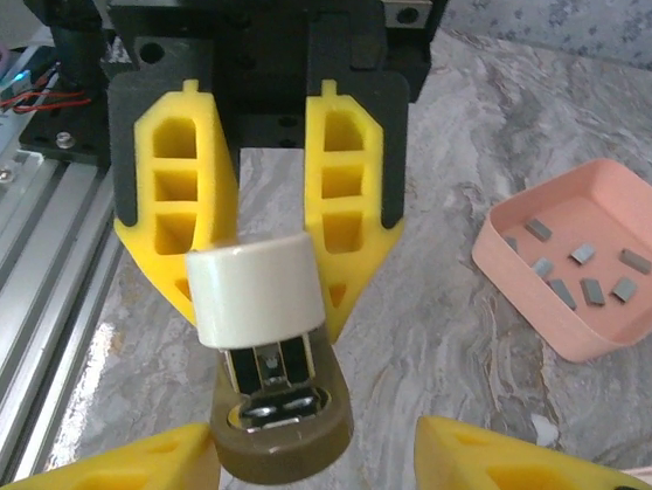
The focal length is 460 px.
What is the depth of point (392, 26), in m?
0.128
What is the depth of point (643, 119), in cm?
55.0
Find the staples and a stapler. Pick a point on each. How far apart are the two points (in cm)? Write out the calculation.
Staples: pixel (595, 291), depth ≈ 36.1 cm
Stapler: pixel (255, 294), depth ≈ 7.1 cm
Difference across the image ≈ 23.5 cm
Depth difference = 36.1 - 7.1 = 29.0 cm
Distance = sqrt(difference across the image^2 + depth difference^2) = sqrt(23.5^2 + 29.0^2) = 37.3 cm
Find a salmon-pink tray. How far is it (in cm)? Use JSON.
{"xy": [539, 321], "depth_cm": 32.8}
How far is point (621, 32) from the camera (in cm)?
65.4
